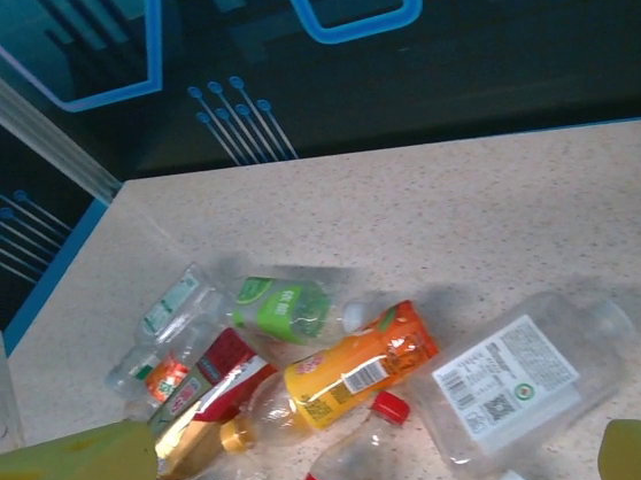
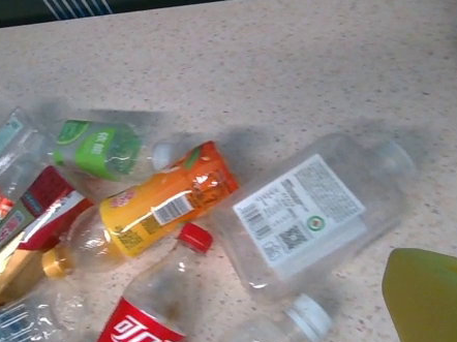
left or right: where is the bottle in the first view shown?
Right
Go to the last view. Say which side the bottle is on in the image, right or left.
Right
